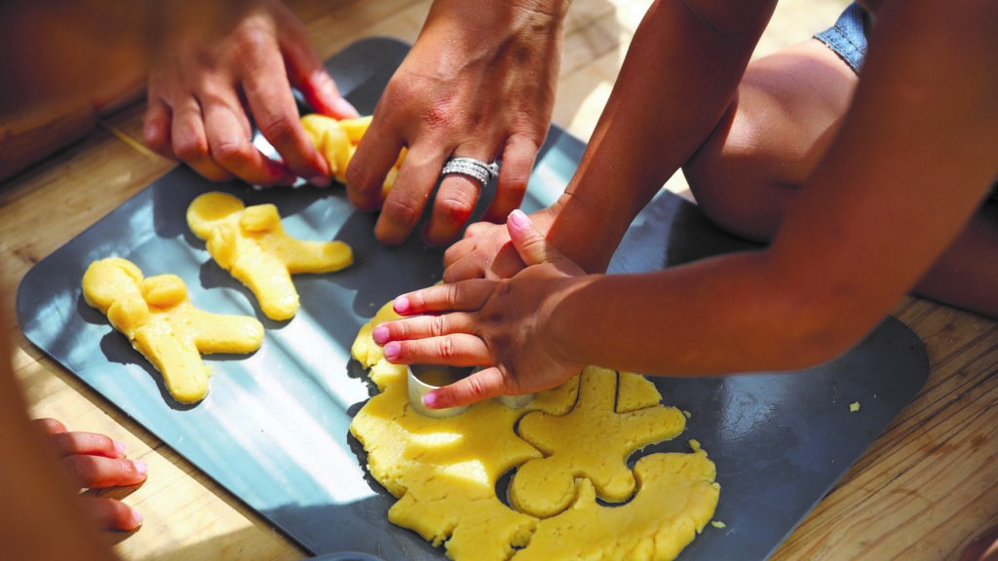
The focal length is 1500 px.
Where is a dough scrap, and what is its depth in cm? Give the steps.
Position in the image: (494, 449)
Edges: (350, 431), (715, 504)
Apparent size = sqrt((715 - 350)^2 + (504 - 431)^2) = 372 px
Physical size: about 15.8 cm
Depth = focal length * physical size / apparent size = 1500 * 15.8 / 372 = 63.7 cm
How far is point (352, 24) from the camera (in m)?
0.88
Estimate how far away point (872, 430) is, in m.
0.67
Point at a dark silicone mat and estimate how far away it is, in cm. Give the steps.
Position in the image: (325, 389)
Edges: (17, 305), (883, 424)
Apparent size = sqrt((883 - 17)^2 + (424 - 305)^2) = 874 px
Physical size: about 39.5 cm
Depth = focal length * physical size / apparent size = 1500 * 39.5 / 874 = 67.8 cm
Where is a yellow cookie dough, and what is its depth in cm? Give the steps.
Position in the image: (167, 323)
Edges: (87, 272), (250, 352)
Apparent size = sqrt((250 - 87)^2 + (352 - 272)^2) = 182 px
Physical size: about 8.3 cm
Depth = focal length * physical size / apparent size = 1500 * 8.3 / 182 = 68.4 cm
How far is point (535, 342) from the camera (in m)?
0.62
